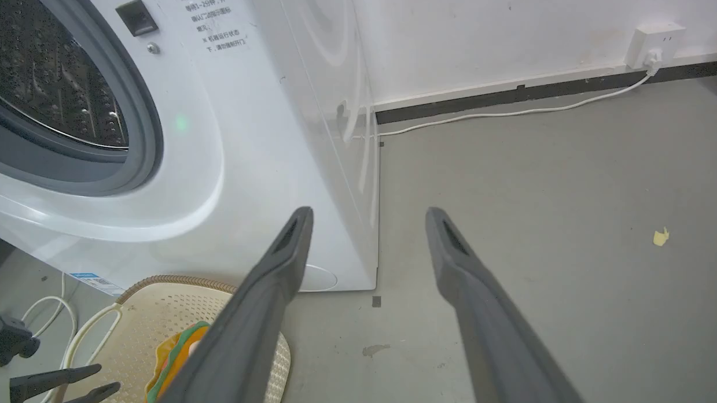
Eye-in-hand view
<question>Depth reading at point (640,254)? Answer in mm. Return JSON.</question>
<answer>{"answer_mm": 467}</answer>
<question>Locate the socket and estimate the distance from the camera (mm). Return JSON.</question>
<answer>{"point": [654, 42], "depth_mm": 678}</answer>
<question>How far is point (91,224) from me, looking through this camera? Answer in mm. Return JSON.</question>
<answer>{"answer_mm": 447}</answer>
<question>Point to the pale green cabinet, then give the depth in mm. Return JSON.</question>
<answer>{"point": null, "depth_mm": null}</answer>
